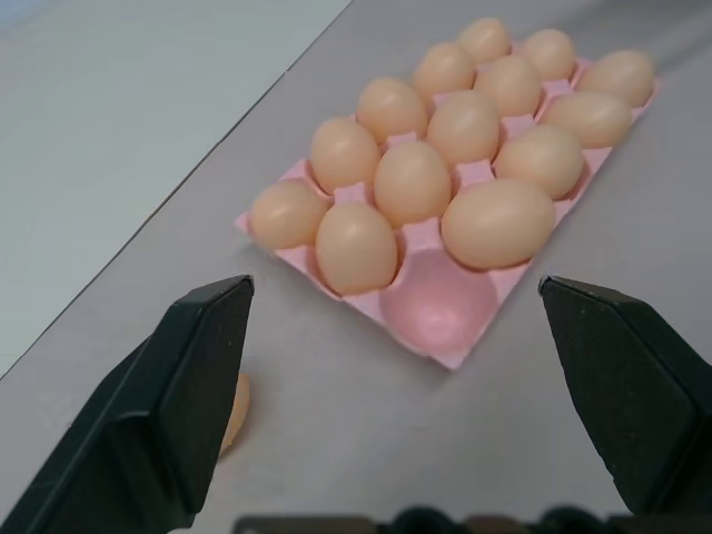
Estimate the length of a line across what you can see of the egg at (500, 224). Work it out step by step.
Real span ≈ 4.9 cm
Opposite edges: (442, 224), (554, 224)
Span in pixels = 554 - 442 = 112 px
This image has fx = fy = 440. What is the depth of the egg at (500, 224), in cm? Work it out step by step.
Distance = focal length × real span / span in pixels = 440 × 4.9 / 112 = 19.2 cm
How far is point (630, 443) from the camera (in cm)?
7.2
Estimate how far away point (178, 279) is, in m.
0.241
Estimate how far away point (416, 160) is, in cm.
21.2
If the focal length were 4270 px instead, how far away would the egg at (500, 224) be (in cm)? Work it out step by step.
Distance = focal length × real span / span in pixels = 4270 × 4.9 / 112 = 186.8 cm
